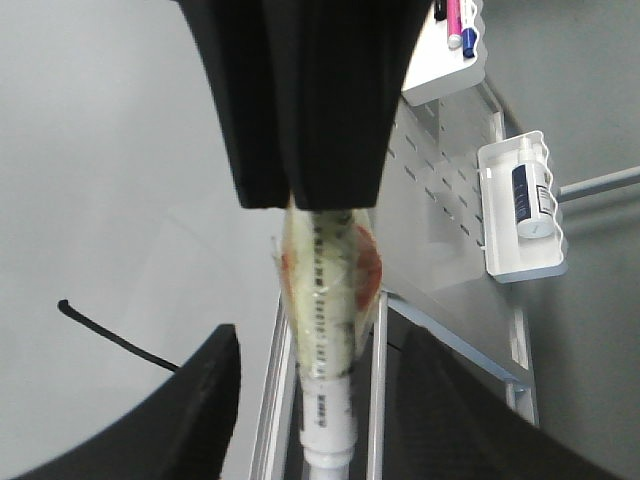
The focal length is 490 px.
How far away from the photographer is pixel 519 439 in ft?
0.231

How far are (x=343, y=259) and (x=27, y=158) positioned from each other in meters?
0.238

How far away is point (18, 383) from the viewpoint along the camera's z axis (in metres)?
0.222

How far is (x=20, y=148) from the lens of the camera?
26.2cm

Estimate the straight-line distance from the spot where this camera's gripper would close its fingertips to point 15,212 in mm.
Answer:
204

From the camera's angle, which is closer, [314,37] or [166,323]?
[314,37]

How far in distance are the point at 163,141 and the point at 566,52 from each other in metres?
1.210

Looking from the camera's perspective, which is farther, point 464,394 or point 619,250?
point 619,250

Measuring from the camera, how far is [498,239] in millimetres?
594

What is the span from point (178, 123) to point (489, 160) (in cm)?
44.7

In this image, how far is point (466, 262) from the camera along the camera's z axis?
0.533 m

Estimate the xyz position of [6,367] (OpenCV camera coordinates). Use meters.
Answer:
(-0.139, 0.065, 0.220)

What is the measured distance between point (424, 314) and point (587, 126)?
909 millimetres

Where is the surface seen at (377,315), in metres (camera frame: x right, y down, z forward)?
(0.042, 0.070, 0.363)

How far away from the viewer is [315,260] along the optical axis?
0.293 ft

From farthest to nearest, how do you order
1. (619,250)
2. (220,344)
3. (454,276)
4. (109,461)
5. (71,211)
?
(619,250)
(454,276)
(71,211)
(220,344)
(109,461)

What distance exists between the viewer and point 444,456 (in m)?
0.079

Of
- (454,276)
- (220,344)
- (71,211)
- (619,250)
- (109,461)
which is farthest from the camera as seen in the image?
(619,250)

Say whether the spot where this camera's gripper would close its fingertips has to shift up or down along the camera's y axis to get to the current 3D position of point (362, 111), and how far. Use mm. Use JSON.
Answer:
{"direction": "up", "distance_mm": 52}

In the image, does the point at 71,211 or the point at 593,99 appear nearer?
the point at 71,211

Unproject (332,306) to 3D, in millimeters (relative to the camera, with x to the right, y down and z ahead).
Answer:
(2, 16, 90)

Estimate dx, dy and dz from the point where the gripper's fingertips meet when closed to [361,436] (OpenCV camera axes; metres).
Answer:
(0.025, 0.099, 0.187)

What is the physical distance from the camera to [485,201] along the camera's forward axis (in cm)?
62.9

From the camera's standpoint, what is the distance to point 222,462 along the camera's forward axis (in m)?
0.095

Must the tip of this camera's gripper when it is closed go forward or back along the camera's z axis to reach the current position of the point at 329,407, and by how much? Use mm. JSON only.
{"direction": "back", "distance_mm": 26}
